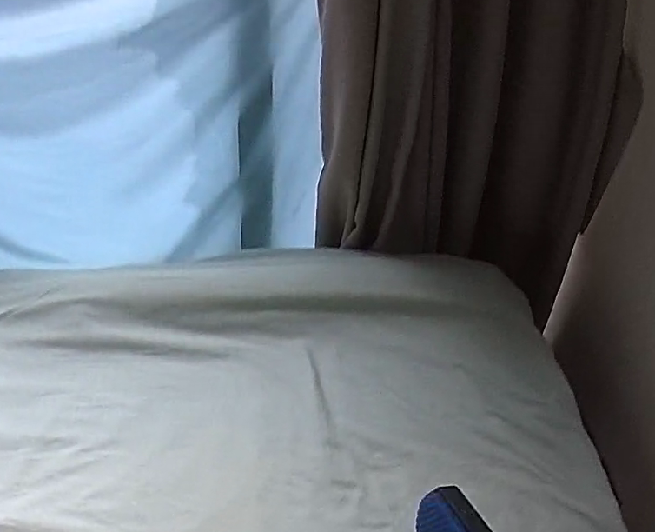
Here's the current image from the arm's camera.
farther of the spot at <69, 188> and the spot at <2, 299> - the spot at <69, 188>
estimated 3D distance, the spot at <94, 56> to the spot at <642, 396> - 113.7 cm
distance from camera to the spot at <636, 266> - 81.2 cm
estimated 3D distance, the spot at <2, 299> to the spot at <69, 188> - 32.3 cm
